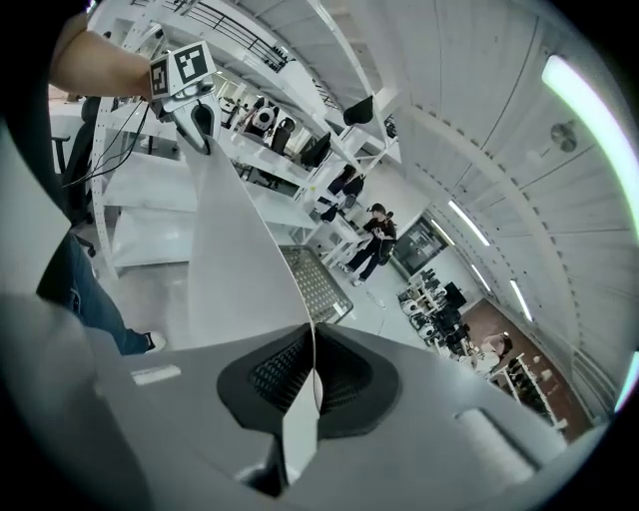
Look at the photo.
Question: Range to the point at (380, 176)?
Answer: Roughly 165.0 inches.

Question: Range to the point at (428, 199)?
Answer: Roughly 150.3 inches.

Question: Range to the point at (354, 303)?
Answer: Roughly 90.9 inches.

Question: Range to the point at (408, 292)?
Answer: Roughly 145.7 inches.

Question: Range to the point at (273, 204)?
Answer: Roughly 58.1 inches.

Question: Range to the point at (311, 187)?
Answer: Roughly 48.0 inches.

